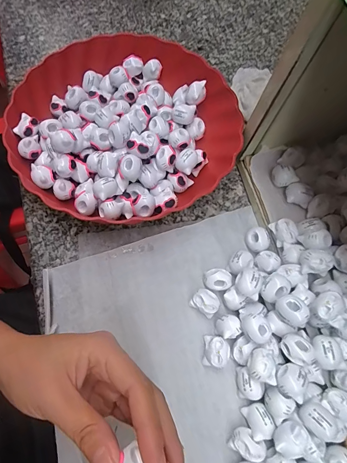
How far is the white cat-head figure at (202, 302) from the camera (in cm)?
28.4
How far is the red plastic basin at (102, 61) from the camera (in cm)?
34.6
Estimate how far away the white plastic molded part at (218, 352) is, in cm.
26.8
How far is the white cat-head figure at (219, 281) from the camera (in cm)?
29.3
